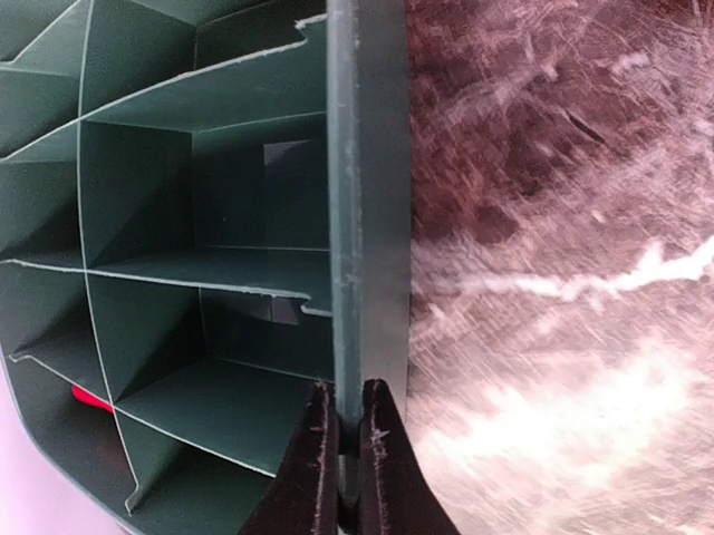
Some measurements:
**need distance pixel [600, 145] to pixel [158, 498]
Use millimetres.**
Straight line: 244 millimetres.

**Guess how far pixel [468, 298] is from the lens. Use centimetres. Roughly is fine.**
It's roughly 14 centimetres from the lens.

